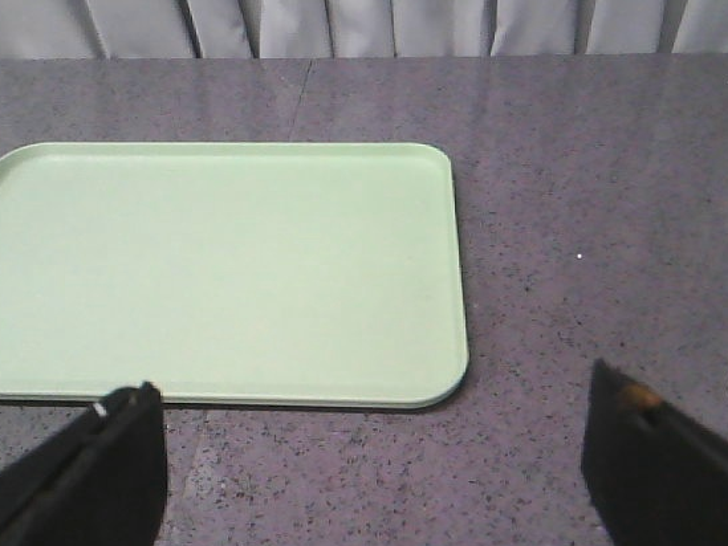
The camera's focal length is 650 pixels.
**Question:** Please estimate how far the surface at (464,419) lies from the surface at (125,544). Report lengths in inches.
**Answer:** 10.7 in

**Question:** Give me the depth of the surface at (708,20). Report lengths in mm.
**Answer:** 665 mm

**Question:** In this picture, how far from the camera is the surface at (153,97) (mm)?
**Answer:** 655 mm

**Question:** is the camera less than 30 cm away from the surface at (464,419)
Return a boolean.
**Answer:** False

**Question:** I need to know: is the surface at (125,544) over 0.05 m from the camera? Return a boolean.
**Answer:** True

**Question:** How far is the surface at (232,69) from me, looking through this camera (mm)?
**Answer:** 698 mm

